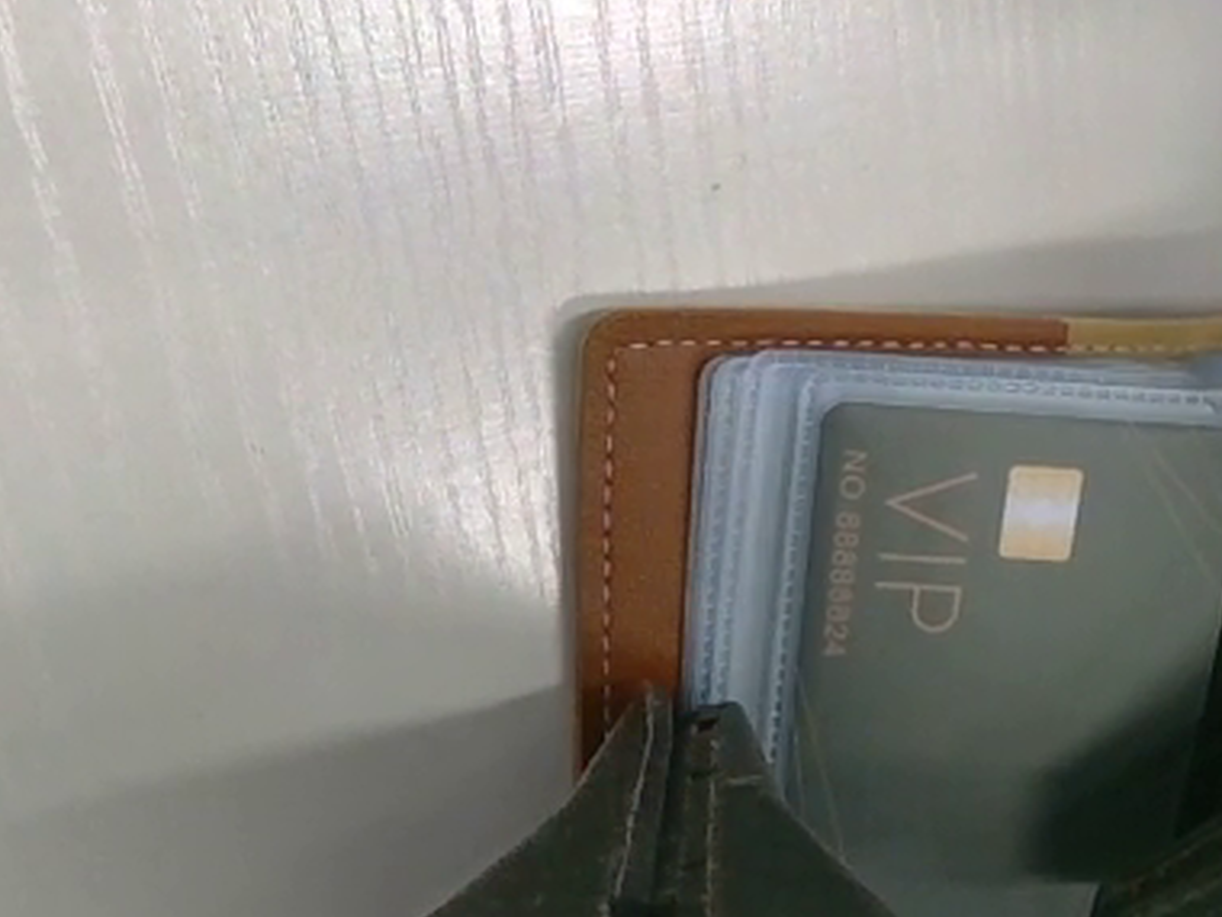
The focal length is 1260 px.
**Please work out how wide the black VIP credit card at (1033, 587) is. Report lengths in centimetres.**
Close to 5.0 cm.

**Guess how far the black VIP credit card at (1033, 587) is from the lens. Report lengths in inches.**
It's 5.8 in away.

